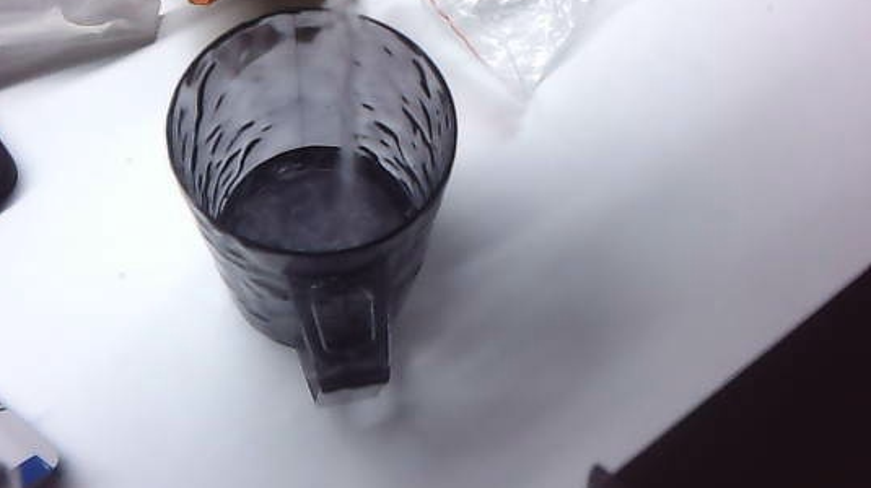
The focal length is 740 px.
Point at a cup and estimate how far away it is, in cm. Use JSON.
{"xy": [311, 163], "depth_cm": 28.0}
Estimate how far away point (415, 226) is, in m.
0.185
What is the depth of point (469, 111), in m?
0.310
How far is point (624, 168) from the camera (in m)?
0.301
